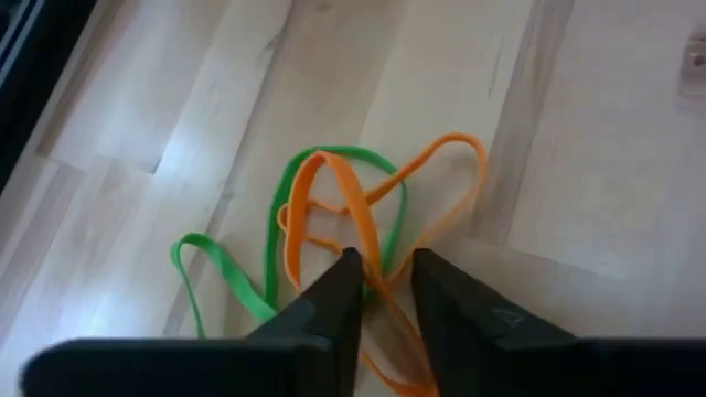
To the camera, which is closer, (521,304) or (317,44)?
(521,304)

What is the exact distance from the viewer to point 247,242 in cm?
12.9

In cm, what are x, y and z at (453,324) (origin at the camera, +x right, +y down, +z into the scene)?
(2.0, 2.5, 7.2)

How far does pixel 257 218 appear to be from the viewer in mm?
130

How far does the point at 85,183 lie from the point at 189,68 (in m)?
0.071

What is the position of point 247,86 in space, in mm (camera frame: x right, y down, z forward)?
(-45, -47, 146)

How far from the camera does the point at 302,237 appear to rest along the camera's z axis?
0.383ft

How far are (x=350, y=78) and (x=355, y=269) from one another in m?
0.075

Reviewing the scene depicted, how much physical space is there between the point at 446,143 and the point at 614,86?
50mm

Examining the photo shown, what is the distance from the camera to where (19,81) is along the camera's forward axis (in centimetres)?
18.0

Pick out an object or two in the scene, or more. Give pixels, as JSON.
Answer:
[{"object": "green rubber band", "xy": [222, 265]}, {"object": "orange rubber band", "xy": [441, 165]}]

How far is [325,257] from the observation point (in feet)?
0.378

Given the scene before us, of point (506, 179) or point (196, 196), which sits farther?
point (196, 196)

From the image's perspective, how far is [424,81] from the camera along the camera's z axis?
4.81 inches

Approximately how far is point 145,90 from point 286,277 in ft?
0.383

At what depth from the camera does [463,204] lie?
108 millimetres

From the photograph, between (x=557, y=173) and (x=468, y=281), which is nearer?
(x=468, y=281)

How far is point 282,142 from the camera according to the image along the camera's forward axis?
0.440 feet
